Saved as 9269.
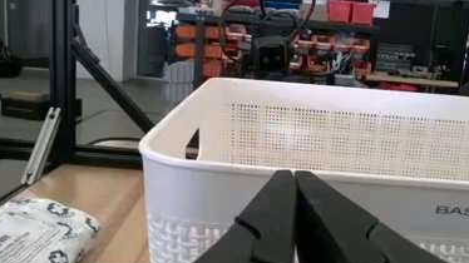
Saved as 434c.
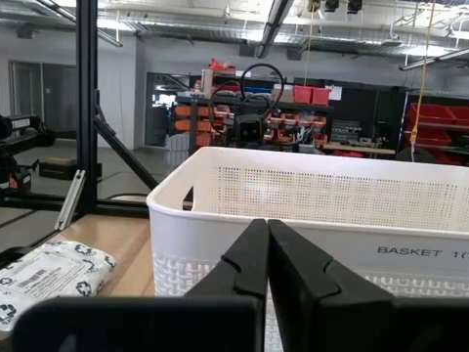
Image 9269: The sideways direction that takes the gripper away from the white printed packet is right.
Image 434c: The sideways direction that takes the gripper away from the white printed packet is right.
